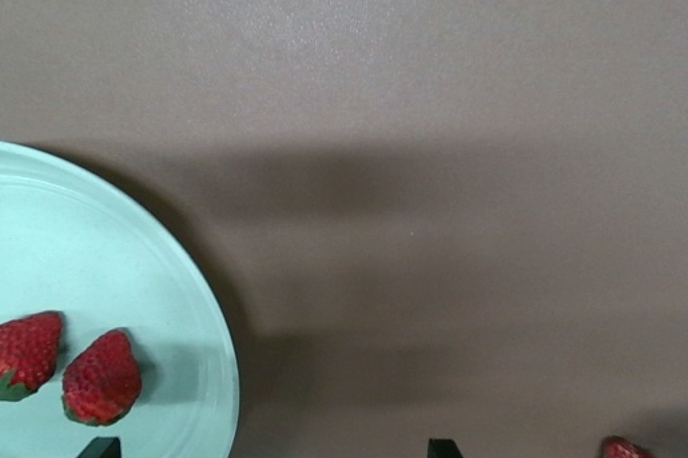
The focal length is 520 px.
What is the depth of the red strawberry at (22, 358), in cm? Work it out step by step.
Physical size ≈ 3.1 cm
Edge pixels: (5, 323), (37, 389)
Apparent size = sqrt((37 - 5)^2 + (389 - 323)^2) = 73 px
Depth = focal length * physical size / apparent size = 520 * 3.1 / 73 = 22.1 cm
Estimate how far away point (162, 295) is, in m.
0.220
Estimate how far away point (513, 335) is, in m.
0.231
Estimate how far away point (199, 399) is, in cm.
22.7
